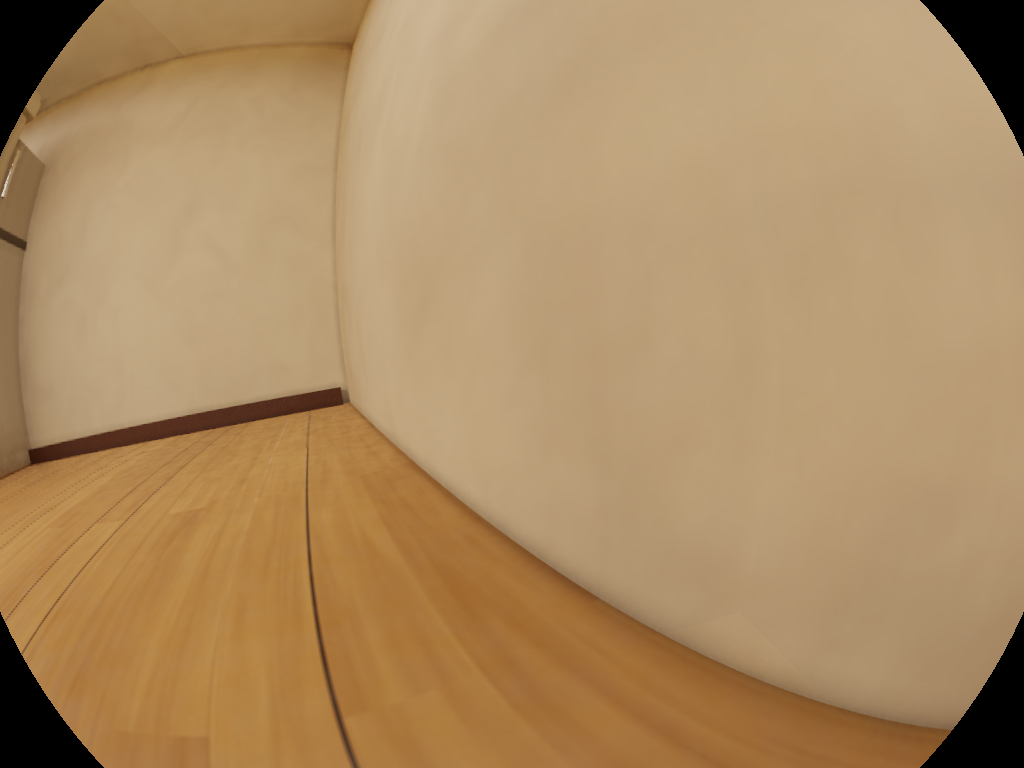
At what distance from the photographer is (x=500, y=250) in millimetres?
338

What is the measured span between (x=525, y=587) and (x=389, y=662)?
6.53 inches

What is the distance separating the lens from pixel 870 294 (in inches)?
3.53

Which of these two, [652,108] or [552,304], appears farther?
[552,304]

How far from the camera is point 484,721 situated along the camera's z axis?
0.158 meters

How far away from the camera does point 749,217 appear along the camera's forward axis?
13.6 cm

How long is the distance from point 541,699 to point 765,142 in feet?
1.288

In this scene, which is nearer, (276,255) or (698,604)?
(698,604)

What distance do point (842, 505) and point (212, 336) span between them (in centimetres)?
242.3

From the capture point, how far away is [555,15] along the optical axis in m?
0.187

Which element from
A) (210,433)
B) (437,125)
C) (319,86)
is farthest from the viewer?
(319,86)

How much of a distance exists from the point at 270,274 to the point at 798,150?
232.1 centimetres

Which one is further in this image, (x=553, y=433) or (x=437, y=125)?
(x=437, y=125)

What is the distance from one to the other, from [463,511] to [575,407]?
32.6 cm

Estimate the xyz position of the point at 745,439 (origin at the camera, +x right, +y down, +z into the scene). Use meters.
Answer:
(0.135, 0.032, 0.162)

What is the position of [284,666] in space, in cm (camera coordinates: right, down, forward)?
(-21.2, 26.4, 18.4)

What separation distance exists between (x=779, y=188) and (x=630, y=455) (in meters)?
0.205

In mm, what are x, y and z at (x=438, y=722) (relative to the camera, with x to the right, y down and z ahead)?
(-54, 250, 156)

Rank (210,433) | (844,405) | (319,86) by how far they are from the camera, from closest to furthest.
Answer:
(844,405)
(210,433)
(319,86)

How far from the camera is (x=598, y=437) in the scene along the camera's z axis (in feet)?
0.872

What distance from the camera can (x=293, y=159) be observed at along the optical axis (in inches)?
62.89

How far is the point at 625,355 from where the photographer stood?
23.1 cm

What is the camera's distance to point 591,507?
0.284 meters
